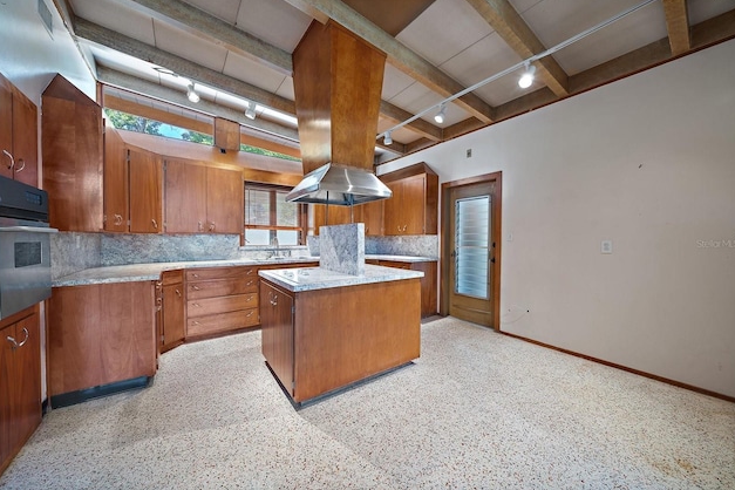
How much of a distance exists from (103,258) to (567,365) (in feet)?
17.8

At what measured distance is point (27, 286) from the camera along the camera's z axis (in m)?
1.47

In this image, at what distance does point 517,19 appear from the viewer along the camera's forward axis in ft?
6.85

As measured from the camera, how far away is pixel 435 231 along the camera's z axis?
4440 millimetres

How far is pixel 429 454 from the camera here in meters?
1.55

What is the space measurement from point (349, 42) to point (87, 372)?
3399 mm

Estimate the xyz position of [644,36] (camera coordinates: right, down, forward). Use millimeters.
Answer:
(2494, -1876, 2313)

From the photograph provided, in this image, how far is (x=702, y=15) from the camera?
2082 mm

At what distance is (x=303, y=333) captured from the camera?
1.93 m

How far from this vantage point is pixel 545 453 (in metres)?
1.56

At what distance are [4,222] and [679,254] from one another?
184 inches

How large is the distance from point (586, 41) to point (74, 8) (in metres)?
4.55

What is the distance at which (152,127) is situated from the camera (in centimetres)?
355

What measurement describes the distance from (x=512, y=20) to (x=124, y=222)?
4.17 meters

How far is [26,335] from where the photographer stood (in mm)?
1559

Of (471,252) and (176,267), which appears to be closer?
(176,267)

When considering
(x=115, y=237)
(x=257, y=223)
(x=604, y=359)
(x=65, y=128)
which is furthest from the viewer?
(x=257, y=223)

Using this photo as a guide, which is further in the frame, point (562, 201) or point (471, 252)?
point (471, 252)

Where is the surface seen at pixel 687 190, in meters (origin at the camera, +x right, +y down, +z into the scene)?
(2.77, -0.47, 2.24)

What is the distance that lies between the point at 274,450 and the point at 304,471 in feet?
0.84

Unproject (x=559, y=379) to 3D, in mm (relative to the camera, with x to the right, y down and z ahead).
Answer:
(1779, 1240, 2391)

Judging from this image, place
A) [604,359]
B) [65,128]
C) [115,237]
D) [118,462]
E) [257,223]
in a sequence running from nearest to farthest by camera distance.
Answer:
[118,462] → [65,128] → [604,359] → [115,237] → [257,223]
